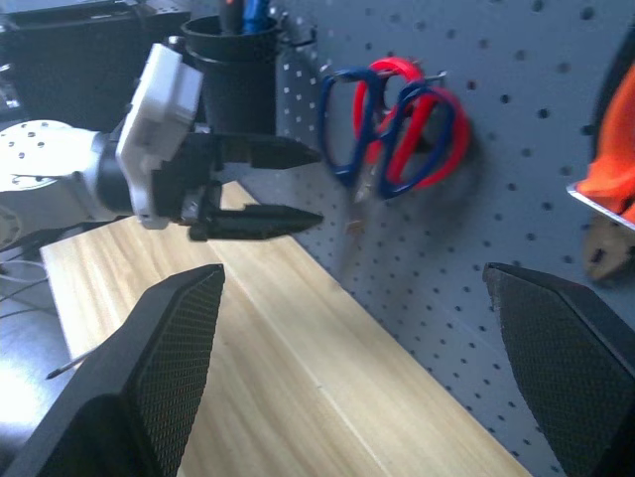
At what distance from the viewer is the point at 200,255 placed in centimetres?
49.3

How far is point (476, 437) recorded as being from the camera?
337mm

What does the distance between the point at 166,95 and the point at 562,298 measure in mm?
182

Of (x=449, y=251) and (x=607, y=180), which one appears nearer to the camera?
(x=607, y=180)

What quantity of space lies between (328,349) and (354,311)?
0.055m

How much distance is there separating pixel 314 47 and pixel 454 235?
0.657ft

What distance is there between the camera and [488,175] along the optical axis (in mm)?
249

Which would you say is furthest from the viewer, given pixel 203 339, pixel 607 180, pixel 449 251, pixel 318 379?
pixel 318 379

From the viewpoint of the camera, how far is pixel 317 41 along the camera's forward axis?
334mm

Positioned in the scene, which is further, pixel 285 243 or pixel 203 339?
pixel 285 243

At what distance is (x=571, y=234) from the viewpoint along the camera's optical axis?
8.77 inches

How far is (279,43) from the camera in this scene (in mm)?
304

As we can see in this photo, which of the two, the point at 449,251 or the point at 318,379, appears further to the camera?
the point at 318,379

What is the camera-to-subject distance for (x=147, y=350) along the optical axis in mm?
64

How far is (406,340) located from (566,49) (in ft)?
0.909

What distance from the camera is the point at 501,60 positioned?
21.8 centimetres

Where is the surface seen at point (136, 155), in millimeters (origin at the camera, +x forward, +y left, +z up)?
(207, 93, 44)

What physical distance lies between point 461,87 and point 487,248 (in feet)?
0.359

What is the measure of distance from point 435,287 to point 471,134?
134mm

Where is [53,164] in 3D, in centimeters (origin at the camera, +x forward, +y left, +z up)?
(23.8, 15.9, 4.5)

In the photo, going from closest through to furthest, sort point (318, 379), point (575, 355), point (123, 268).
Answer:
point (575, 355)
point (318, 379)
point (123, 268)

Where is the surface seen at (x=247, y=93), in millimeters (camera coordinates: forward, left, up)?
(310, 51, 115)

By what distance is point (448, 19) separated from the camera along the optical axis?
23.3 centimetres
